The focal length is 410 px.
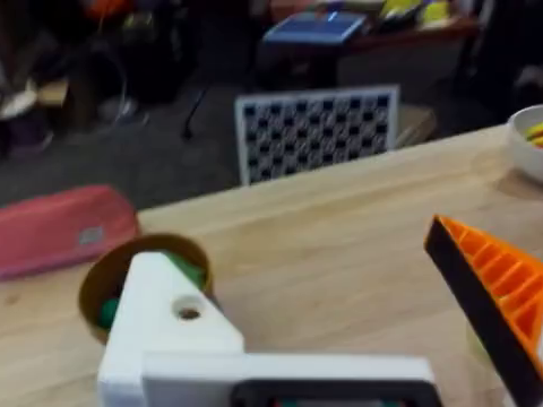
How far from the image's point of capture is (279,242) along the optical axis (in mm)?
591

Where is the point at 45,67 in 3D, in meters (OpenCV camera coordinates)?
(-1.638, -0.991, 2.882)

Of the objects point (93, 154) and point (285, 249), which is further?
point (93, 154)

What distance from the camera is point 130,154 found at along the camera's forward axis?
2673mm

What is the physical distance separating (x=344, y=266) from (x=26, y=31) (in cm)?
374.4

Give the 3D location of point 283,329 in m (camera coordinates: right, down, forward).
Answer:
(0.013, 0.147, 0.480)

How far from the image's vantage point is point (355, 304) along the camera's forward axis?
50.0 centimetres

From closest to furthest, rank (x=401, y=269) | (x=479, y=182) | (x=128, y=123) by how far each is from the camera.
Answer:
(x=401, y=269)
(x=479, y=182)
(x=128, y=123)

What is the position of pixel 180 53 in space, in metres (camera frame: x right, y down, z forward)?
(-0.755, -1.240, 3.374)

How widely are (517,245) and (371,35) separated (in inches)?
44.64

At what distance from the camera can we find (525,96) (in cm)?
230.4

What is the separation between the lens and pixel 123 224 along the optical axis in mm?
594

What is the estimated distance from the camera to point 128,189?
7.780ft

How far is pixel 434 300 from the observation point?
498 mm

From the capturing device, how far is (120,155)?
8.764 ft

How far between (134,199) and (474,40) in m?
2.349

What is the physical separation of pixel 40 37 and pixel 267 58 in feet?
7.443

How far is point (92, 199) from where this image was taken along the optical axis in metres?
0.559

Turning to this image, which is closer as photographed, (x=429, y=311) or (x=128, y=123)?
(x=429, y=311)

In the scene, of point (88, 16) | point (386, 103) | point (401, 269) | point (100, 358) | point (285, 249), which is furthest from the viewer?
point (88, 16)

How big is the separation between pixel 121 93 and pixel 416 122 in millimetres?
2148

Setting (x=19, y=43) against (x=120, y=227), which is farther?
(x=19, y=43)

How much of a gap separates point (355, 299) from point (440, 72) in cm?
296.2
